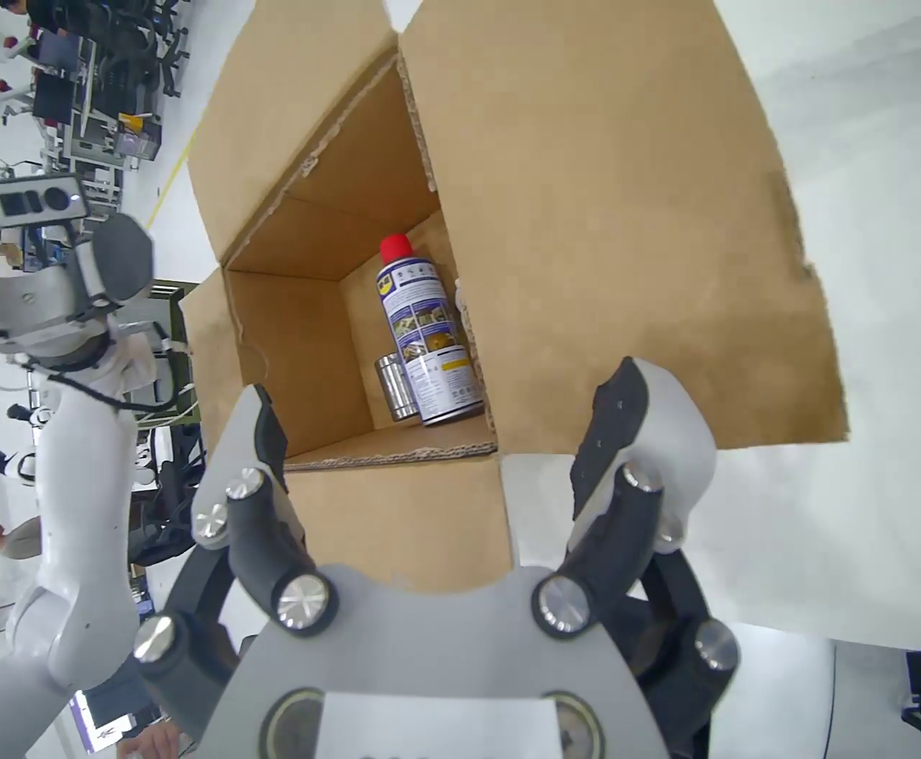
the can at (433, 354) width (real) (cm)	6.1
the can at (433, 354) end-to-end length (cm)	19.4
